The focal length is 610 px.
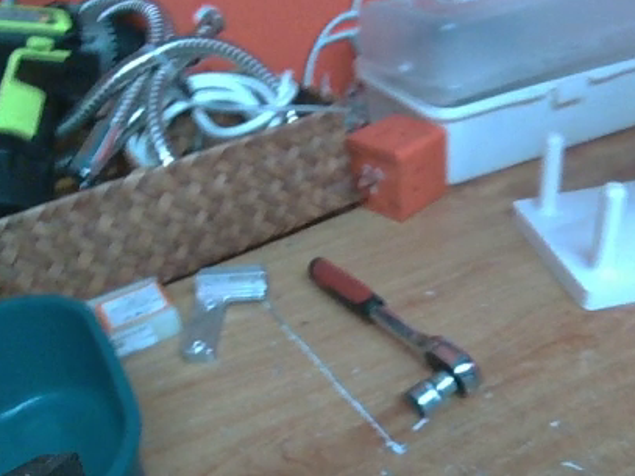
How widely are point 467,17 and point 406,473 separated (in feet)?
1.102

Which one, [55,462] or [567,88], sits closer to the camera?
[55,462]

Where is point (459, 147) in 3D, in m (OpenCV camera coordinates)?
(0.116, -0.073, 0.490)

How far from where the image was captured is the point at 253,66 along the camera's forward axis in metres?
0.476

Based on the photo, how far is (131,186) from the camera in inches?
15.44

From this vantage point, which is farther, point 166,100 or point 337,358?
point 166,100

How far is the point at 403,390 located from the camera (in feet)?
1.076

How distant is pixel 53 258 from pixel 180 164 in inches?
3.77

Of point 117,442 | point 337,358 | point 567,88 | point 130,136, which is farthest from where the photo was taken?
point 567,88

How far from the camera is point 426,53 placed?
470 mm

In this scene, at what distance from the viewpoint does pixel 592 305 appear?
360 mm

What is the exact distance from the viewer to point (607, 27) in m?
0.506

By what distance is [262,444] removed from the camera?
310 mm

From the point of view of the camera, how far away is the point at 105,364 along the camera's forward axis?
0.952 feet

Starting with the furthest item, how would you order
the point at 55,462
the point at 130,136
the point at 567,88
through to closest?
the point at 567,88
the point at 130,136
the point at 55,462

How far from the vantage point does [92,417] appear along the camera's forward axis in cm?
33.5

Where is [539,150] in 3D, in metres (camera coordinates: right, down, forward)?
(0.198, -0.078, 0.533)

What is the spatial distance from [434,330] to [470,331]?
2.2 cm

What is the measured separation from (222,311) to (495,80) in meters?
0.276

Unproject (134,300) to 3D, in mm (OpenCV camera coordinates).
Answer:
(-116, 40, 401)

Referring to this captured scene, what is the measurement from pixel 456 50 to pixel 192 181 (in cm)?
21.9

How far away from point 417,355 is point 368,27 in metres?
0.320

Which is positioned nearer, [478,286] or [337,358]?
[337,358]
